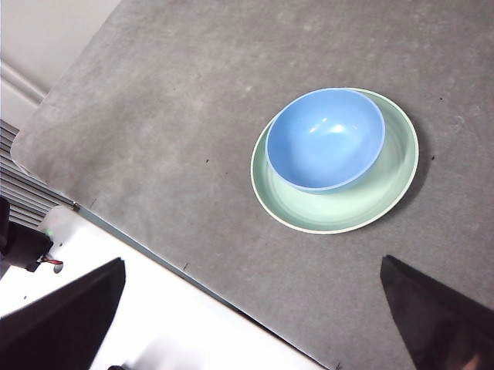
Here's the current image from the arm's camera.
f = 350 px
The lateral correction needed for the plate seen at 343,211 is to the right.
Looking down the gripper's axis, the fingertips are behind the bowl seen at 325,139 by 34.3cm.
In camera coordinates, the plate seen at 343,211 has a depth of 40.7cm.
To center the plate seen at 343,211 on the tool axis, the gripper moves 10.6cm right and 10.5cm down.
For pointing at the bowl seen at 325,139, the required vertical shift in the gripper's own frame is down.
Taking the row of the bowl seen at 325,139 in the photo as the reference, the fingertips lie below it.
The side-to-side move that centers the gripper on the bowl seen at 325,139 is 9.4cm right.
